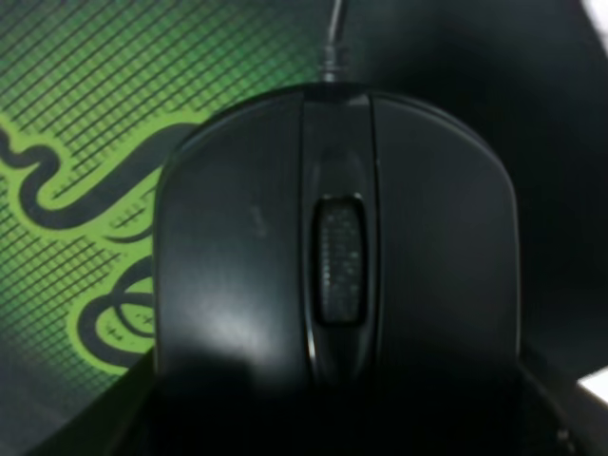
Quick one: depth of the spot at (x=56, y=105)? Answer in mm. 173
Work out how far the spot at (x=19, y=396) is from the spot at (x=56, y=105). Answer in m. 0.115
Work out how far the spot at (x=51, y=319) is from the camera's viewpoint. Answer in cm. 20.4
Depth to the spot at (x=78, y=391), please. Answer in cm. 9.6
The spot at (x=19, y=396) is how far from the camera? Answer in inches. 8.6
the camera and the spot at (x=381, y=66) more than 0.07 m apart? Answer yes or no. Yes.
